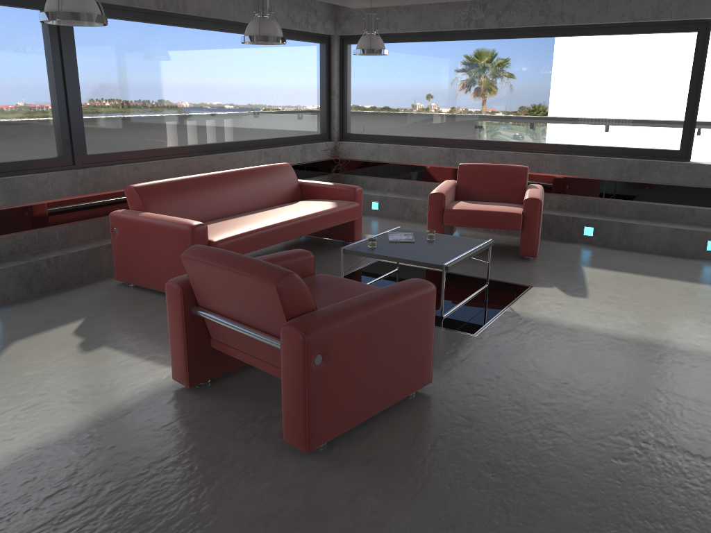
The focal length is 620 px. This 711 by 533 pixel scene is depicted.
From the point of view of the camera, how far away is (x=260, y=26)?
5.10 meters

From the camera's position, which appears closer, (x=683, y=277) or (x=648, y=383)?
(x=648, y=383)

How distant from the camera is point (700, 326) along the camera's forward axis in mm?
4673

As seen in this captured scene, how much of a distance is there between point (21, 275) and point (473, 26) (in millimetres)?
5868

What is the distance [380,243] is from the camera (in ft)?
17.5

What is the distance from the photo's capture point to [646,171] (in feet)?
23.1

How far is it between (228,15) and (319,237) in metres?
2.73

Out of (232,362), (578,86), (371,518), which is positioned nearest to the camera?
(371,518)

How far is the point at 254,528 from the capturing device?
2.47 metres

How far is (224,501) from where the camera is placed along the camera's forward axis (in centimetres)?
263

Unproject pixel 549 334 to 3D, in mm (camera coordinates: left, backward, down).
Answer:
(-1413, -4483, 498)

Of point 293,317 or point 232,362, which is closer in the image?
point 293,317

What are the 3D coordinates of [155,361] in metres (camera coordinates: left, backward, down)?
(1.29, -3.98, 0.61)

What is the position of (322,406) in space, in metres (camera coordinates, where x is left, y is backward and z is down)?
(0.16, -2.90, 0.66)

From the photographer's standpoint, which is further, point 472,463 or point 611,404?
point 611,404

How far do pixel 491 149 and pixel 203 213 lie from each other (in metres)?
4.03

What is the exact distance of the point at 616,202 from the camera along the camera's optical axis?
729 centimetres

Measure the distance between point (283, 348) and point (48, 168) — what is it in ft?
12.6

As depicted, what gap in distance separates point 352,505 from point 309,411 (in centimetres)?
47

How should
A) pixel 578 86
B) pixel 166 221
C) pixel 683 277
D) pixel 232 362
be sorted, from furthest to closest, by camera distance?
pixel 578 86 → pixel 683 277 → pixel 166 221 → pixel 232 362

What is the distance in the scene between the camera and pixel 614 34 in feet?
23.0

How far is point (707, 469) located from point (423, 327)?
4.96 feet

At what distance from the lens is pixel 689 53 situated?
6727mm
